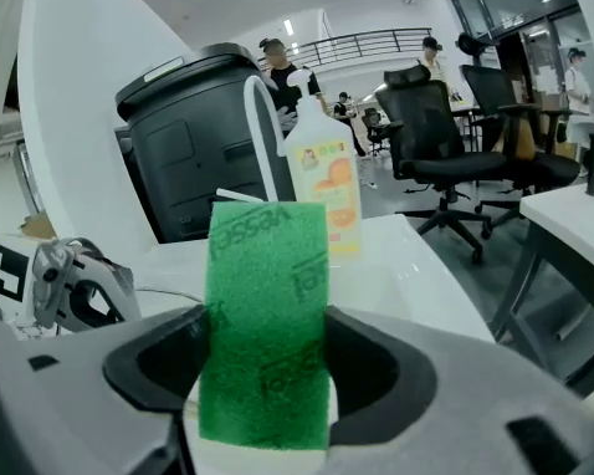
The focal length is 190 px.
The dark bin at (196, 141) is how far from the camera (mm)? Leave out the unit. 464
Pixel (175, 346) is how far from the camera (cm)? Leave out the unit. 6.7
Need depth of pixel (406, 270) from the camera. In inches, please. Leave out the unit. 10.5
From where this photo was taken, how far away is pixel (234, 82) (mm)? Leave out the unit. 422
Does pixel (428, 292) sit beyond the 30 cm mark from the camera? no
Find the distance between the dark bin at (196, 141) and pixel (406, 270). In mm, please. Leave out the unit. 601
